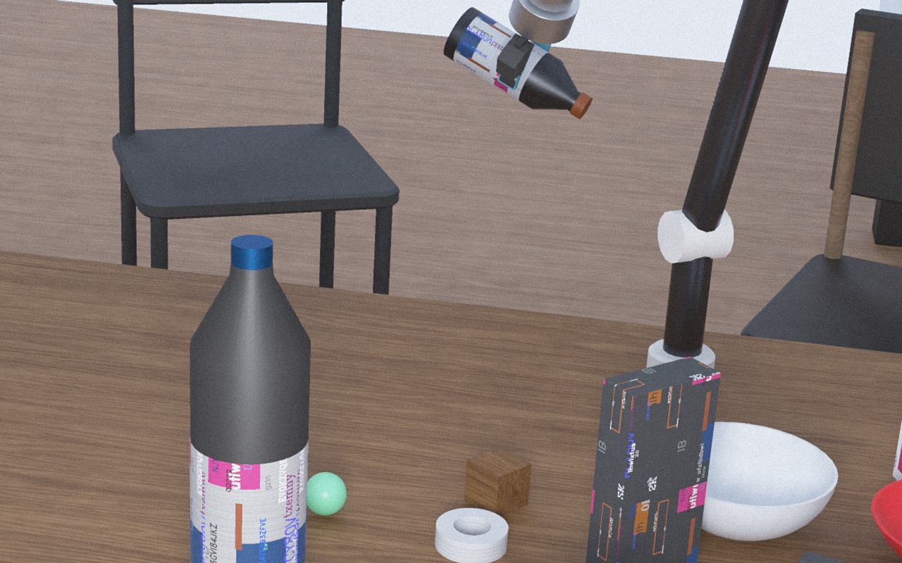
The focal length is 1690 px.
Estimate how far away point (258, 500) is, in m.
1.236
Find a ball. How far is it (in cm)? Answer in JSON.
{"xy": [325, 493], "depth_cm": 145.2}
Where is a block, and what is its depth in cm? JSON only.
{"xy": [497, 481], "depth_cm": 147.2}
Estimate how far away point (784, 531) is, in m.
1.438
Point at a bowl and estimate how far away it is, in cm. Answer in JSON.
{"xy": [764, 481], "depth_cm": 154.5}
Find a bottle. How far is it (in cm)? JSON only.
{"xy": [249, 418], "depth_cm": 121.0}
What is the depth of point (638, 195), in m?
4.366
